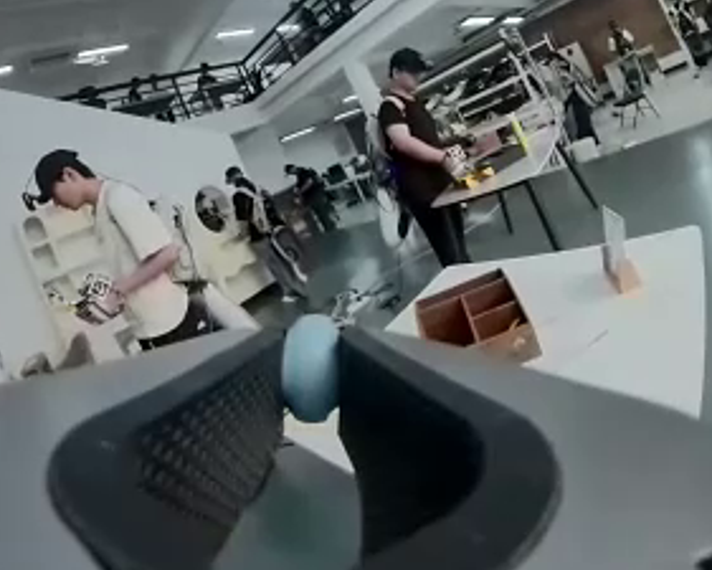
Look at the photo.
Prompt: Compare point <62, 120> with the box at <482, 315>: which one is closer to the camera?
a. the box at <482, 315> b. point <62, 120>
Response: a

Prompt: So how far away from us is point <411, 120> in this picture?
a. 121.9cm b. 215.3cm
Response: b

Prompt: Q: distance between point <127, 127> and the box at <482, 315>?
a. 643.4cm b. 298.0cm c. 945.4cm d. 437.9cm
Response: d

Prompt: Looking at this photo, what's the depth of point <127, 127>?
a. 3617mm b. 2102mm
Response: a

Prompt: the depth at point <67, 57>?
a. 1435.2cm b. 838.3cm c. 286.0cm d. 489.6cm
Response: d

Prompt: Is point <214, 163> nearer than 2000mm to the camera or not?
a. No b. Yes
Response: a

